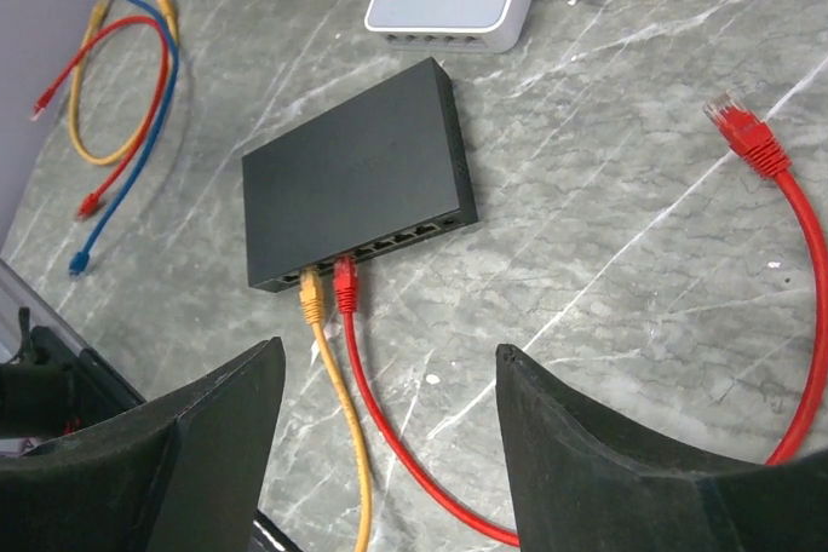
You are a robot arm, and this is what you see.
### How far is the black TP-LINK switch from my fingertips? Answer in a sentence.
The gap from the gripper tips to the black TP-LINK switch is around 19.0 cm.

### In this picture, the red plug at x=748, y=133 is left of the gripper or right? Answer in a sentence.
Relative to the end effector, the red plug at x=748, y=133 falls on the right.

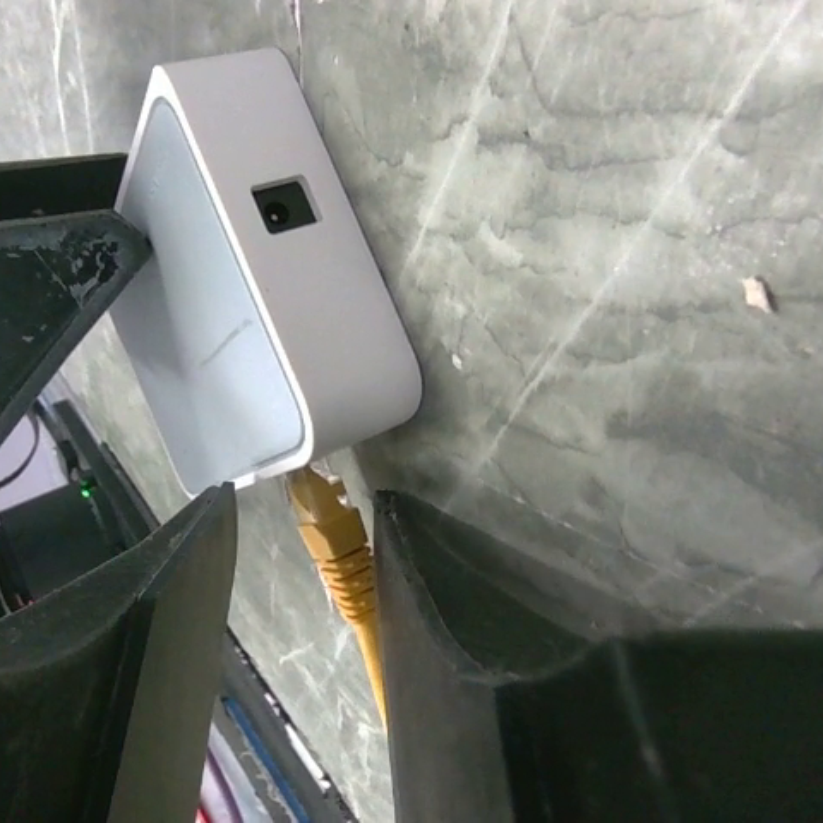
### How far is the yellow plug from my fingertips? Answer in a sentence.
The gap from the gripper tips to the yellow plug is around 0.7 cm.

